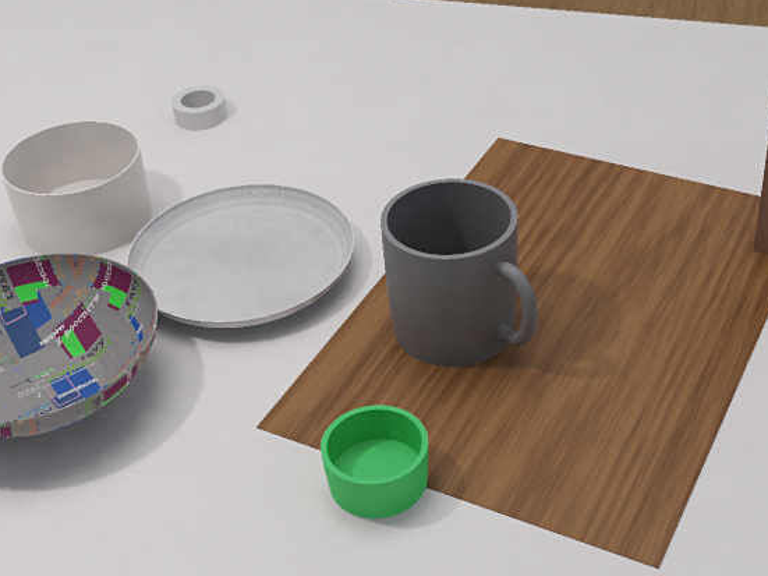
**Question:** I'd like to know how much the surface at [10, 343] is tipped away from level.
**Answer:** 36°

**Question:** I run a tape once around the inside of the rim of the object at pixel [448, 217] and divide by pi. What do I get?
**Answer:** 8 cm

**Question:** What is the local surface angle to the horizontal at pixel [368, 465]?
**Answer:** 0°

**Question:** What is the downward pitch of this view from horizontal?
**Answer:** 39°

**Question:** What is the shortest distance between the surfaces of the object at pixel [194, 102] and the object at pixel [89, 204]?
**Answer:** 9 cm

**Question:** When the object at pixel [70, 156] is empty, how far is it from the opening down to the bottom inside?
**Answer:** 6 cm

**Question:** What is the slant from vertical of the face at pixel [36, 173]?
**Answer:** 2°

